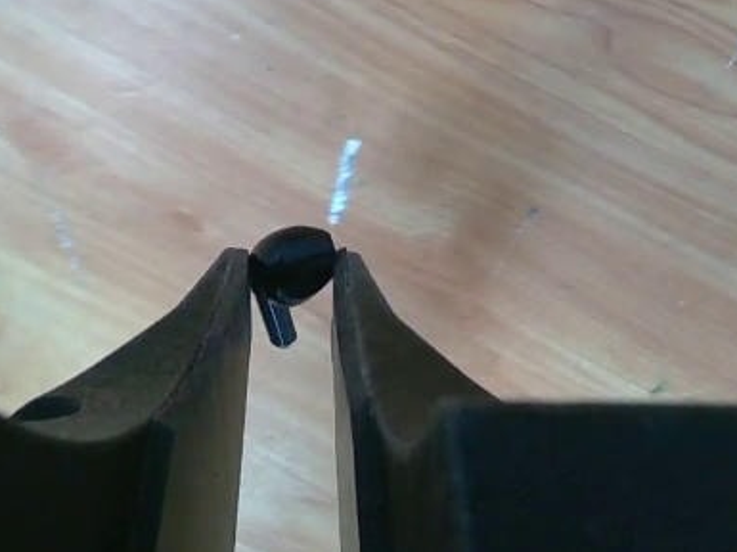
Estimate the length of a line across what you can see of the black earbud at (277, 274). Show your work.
Physical size ≈ 1.4 cm
Edges: (249, 258), (312, 295)
Size in the image = √((312 - 249)² + (295 - 258)²) = 73 px
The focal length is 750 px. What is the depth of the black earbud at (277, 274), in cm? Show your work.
Depth = focal length · physical size / size in the image = 750 · 1.4 / 73 = 14.4 cm
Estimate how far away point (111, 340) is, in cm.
23.9
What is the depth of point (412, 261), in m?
0.209
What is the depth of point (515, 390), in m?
0.219
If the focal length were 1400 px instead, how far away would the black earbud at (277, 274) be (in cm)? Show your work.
Depth = focal length · physical size / size in the image = 1400 · 1.4 / 73 = 26.8 cm
